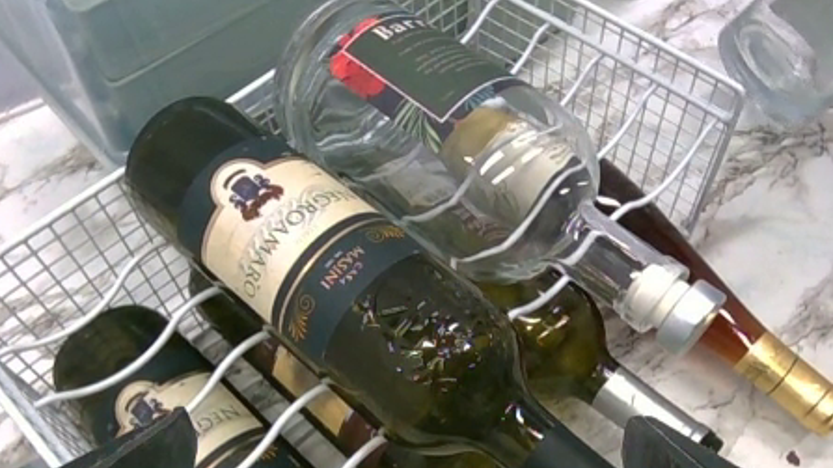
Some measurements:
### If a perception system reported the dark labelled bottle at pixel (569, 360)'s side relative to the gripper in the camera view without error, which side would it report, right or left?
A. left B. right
B. right

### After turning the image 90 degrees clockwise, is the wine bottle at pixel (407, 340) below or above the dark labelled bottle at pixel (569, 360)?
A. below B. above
B. above

